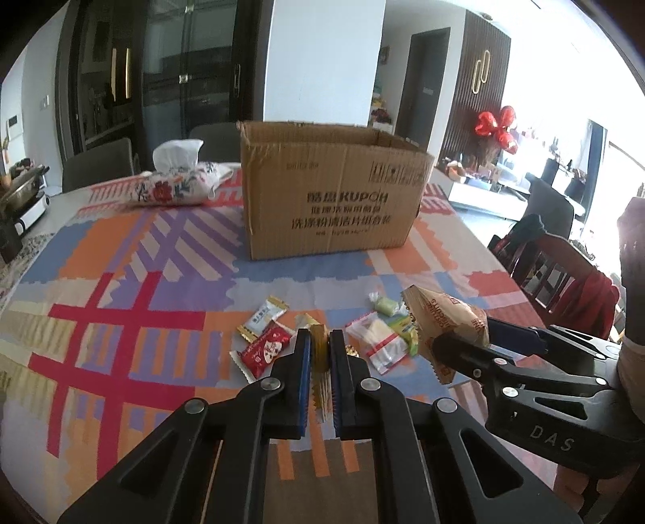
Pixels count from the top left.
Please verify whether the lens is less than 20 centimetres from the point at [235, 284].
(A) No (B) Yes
A
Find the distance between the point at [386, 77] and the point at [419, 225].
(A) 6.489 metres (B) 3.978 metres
B
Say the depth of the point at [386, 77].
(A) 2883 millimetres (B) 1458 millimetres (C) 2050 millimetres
A
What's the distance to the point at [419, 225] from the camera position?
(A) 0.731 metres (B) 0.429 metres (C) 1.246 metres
B
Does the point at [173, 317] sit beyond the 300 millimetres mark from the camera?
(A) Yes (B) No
B
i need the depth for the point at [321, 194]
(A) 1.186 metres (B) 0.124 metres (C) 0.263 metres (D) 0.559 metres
C
